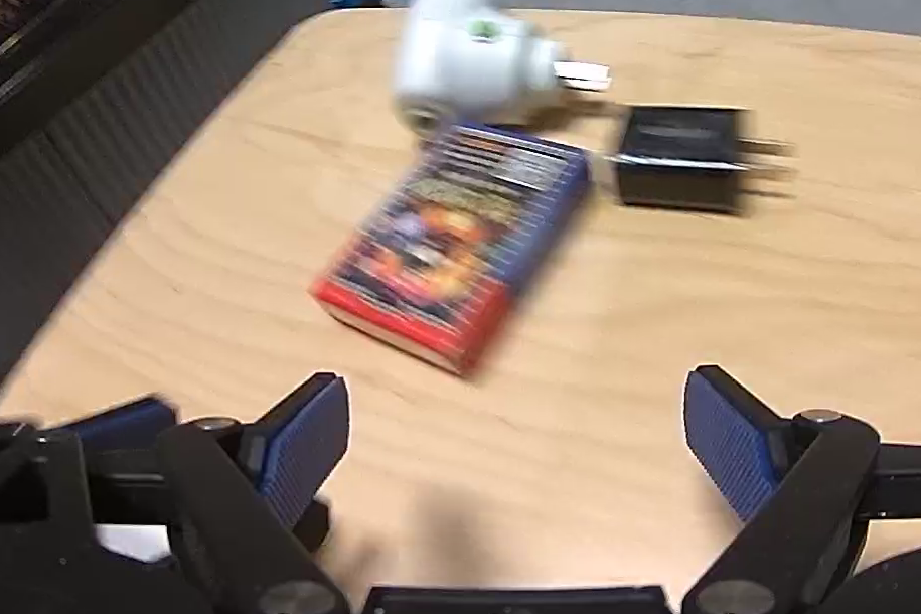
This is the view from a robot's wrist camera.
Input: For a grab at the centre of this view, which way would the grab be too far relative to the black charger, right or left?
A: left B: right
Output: A
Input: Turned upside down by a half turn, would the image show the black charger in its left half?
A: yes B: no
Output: A
